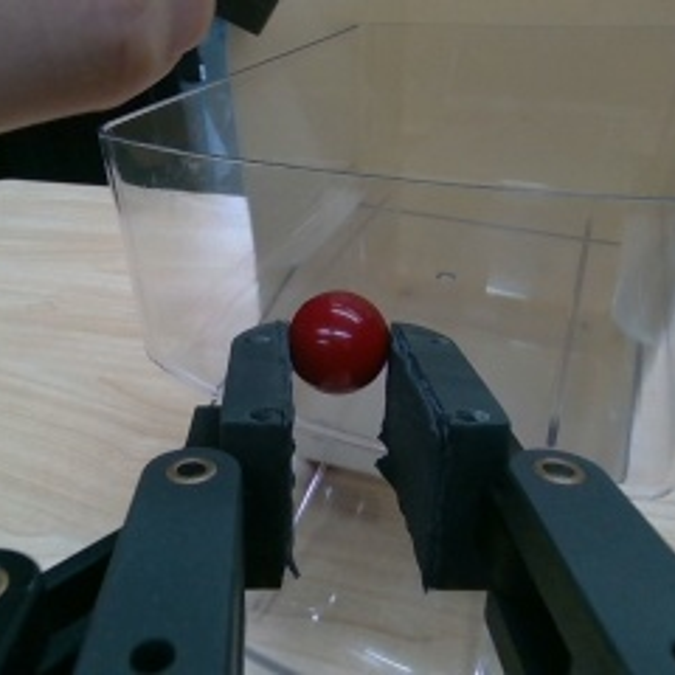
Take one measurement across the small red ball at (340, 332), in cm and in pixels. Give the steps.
Real size ≈ 1.8 cm
Edge pixels: (340, 291), (340, 392)
Size in the image = 392 − 291 = 101 px
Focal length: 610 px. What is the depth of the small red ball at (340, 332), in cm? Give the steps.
Distance = focal length × real size ÷ size in the image = 610 × 1.8 ÷ 101 = 10.9 cm
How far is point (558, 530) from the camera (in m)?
0.060
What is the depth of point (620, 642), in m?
0.047
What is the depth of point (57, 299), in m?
0.405
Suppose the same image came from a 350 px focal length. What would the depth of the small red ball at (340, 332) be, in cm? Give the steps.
Distance = focal length × real size ÷ size in the image = 350 × 1.8 ÷ 101 = 6.2 cm
